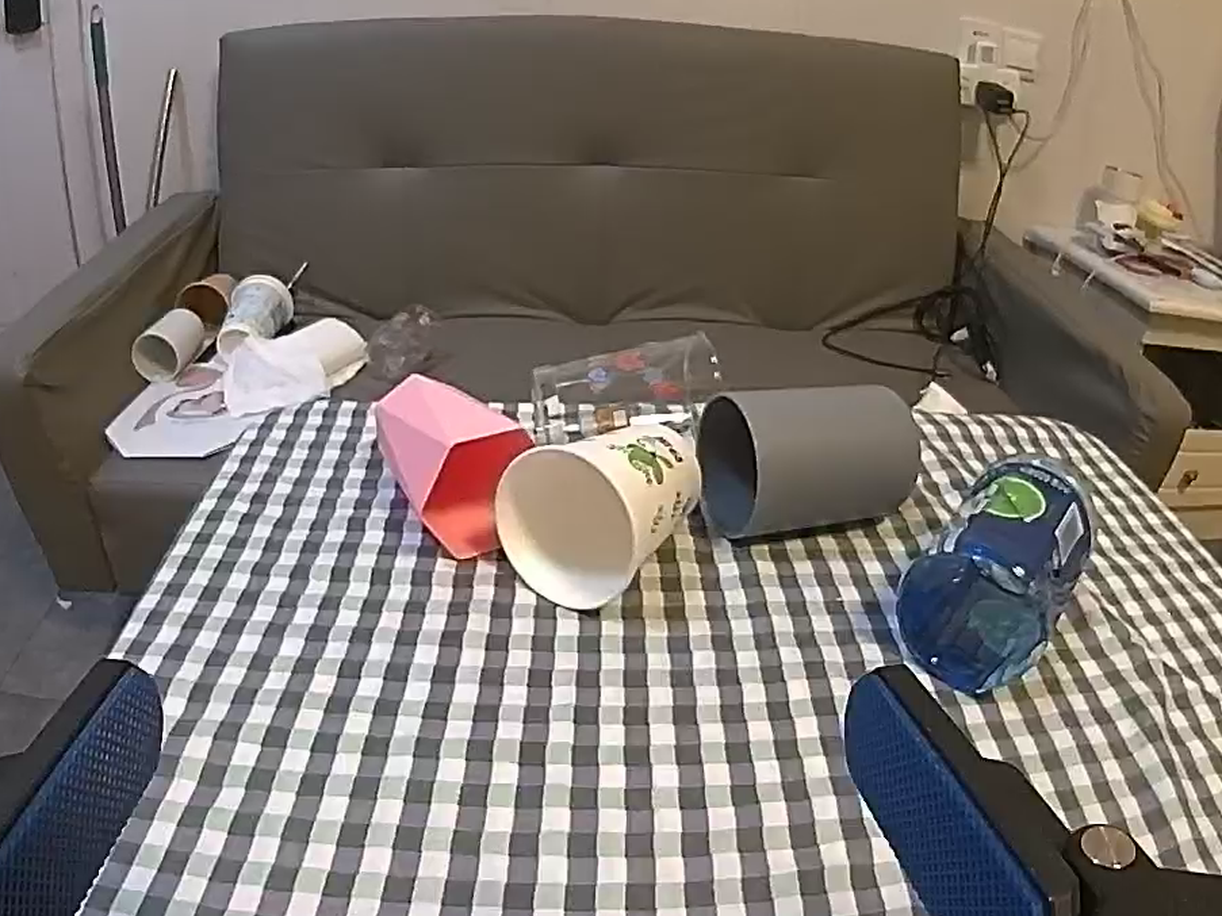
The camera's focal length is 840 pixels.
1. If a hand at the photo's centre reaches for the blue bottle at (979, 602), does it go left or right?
right
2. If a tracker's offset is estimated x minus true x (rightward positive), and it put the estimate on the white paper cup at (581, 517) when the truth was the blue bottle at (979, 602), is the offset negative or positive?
negative
